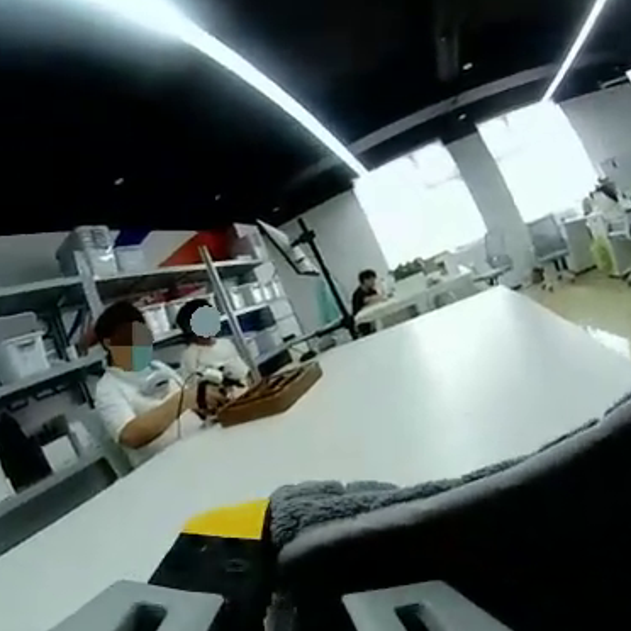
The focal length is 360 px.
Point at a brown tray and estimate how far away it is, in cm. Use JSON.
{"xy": [272, 396], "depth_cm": 105.3}
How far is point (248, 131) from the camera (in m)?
3.376
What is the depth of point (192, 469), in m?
0.815
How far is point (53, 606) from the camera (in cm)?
33.3
